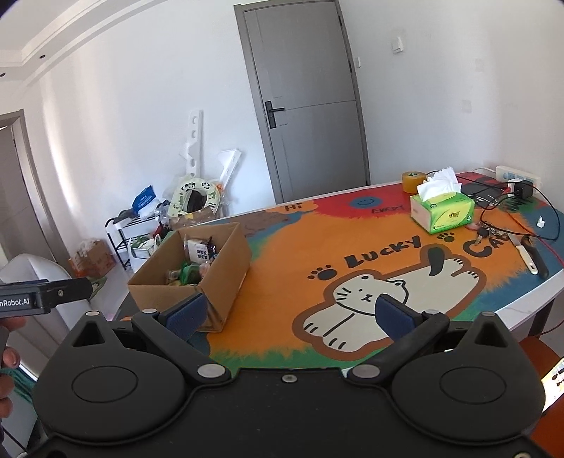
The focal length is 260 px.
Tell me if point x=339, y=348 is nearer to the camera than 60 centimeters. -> yes
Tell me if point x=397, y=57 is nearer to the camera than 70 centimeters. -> no
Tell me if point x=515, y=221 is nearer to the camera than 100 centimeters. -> yes
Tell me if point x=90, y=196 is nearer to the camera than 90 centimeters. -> no
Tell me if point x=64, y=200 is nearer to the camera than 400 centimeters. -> yes
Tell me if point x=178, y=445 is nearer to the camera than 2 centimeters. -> no
